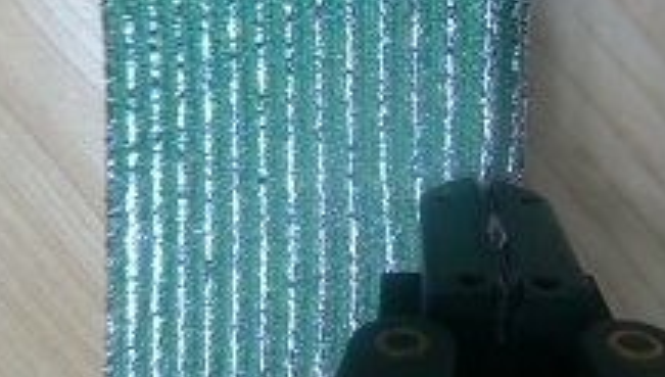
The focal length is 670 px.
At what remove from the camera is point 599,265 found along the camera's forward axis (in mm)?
126

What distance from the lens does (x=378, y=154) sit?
0.125m

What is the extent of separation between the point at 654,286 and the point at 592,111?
3.6cm

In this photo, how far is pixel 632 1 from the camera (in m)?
0.122

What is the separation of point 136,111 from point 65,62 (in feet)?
0.097

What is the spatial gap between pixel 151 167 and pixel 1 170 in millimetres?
47

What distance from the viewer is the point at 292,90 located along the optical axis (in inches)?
5.14

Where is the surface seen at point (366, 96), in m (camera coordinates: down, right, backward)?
(-0.017, 0.007, -0.124)

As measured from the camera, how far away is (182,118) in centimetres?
14.1

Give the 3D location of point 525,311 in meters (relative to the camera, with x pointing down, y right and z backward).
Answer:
(0.014, 0.023, -0.075)

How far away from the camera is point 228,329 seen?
0.142m

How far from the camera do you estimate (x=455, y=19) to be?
4.49 inches

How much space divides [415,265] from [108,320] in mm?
75

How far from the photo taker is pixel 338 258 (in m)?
0.131

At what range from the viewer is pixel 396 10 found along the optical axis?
0.390ft

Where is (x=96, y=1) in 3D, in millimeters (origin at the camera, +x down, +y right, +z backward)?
(-42, -52, -158)

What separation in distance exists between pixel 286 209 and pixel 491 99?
46 millimetres

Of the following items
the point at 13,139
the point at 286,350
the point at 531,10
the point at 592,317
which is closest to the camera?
the point at 592,317

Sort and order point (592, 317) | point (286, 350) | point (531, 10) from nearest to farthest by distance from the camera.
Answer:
point (592, 317) → point (531, 10) → point (286, 350)

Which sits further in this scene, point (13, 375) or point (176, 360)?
point (13, 375)

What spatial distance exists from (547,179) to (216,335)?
2.98 inches

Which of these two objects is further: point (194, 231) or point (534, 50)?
point (194, 231)

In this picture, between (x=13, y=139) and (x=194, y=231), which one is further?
(x=13, y=139)
